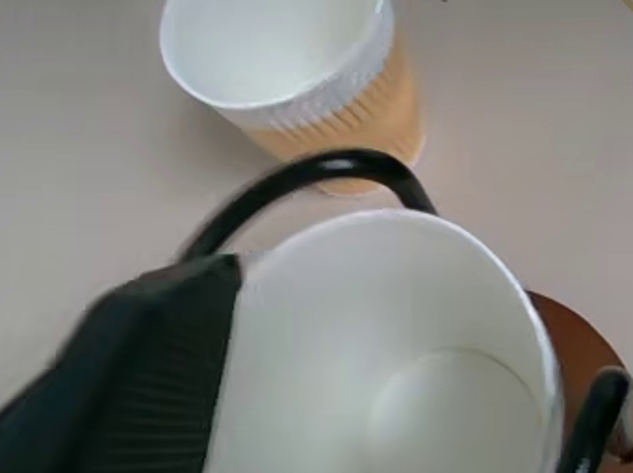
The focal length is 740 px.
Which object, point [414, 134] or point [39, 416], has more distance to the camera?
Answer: My answer is point [414, 134].
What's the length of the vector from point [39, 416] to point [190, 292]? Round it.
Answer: Approximately 2 cm.
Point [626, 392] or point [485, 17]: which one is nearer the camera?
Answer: Point [626, 392] is nearer.
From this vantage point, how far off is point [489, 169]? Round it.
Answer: Maybe 26 cm.
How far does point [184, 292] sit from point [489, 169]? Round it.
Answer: Looks like 20 cm.
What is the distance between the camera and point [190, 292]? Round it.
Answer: It's about 9 cm away.
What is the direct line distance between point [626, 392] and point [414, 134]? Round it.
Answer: It's about 16 cm.
